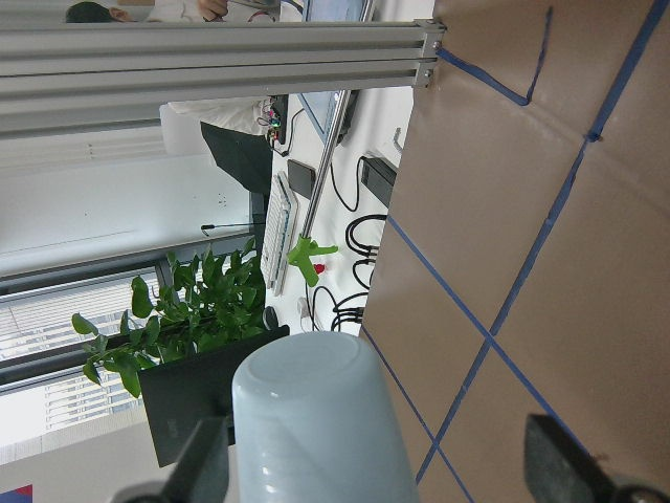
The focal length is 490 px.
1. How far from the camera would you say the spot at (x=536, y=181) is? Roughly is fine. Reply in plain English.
The depth is 0.45 m.
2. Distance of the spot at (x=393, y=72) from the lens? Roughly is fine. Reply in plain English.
The spot at (x=393, y=72) sits about 0.52 m away.
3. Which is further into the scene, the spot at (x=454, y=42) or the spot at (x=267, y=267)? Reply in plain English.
Looks like the spot at (x=267, y=267).
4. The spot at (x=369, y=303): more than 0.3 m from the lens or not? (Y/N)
Y
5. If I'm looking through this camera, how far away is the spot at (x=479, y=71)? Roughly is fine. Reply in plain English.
Somewhere near 0.48 m.
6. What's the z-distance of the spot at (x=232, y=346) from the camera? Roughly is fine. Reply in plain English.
Looks like 0.99 m.
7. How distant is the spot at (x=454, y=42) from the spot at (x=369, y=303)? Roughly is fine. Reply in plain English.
approx 0.44 m
